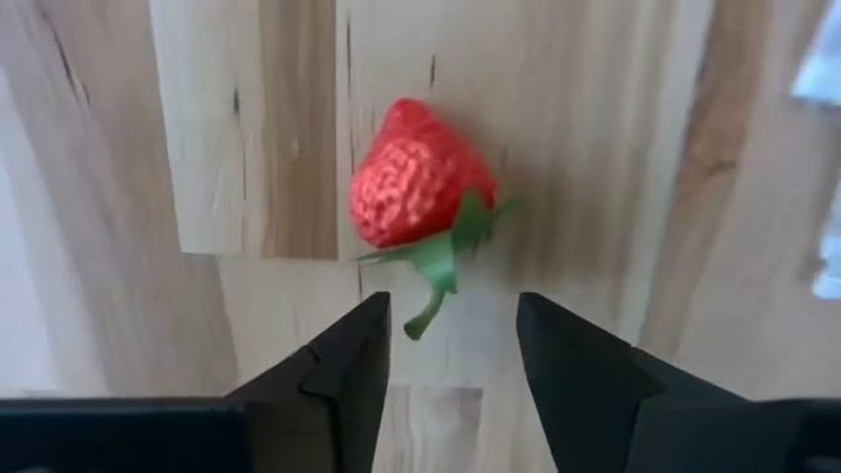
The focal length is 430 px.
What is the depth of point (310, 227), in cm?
11.8
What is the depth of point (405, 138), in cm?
8.7
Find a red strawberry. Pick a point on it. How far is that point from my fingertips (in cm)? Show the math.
Where the fingertips would meet: at (463, 314), depth ~ 11.0 cm
Red strawberry: at (414, 178), depth ~ 8.4 cm
Ahead = object depth - fingertip depth = 8.4 - 11.0 = -2.6 cm
Right of the fingertips ~ -1.2 cm
Down from the fingertips ~ -3.1 cm
Distance = sqrt(ahead**2 + right**2 + down**2) = sqrt((-2.6)**2 + (-1.2)**2 + (-3.1)**2) = 4.2 cm
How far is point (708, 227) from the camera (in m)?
0.118
